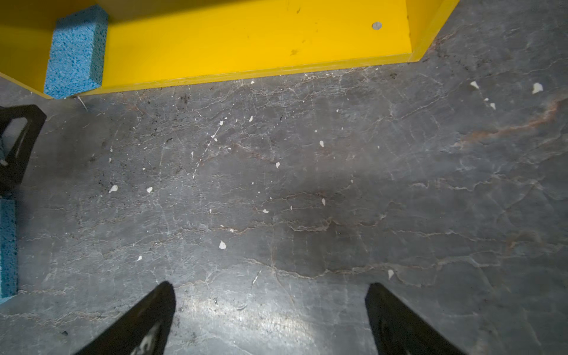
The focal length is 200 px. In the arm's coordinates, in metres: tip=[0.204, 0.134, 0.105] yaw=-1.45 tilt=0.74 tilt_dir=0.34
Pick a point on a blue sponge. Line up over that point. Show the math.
Blue sponge: pixel (74, 75)
Spot straight below the gripper: (294, 262)
Gap right in the picture ≈ -0.282 m
Gap up in the picture ≈ 0.209 m
Picture right, in the arm's axes = (cos(yaw), sin(yaw)) = (cos(-1.45), sin(-1.45)) = (0.121, -0.993)
Picture up, in the arm's axes = (-sin(yaw), cos(yaw)) = (0.993, 0.121)
Move = gap right × picture right + gap up × picture up = -0.282 × (0.121, -0.993) + 0.209 × (0.993, 0.121) = (0.173, 0.305) m
Goal = tip + move = (0.204, 0.134) + (0.173, 0.305) = (0.377, 0.439) m
Length of the move = √(0.173² + 0.305²) = 0.351 m
Already lined up (within 0.02 m)? 0.351 ≥ 0.02, so no
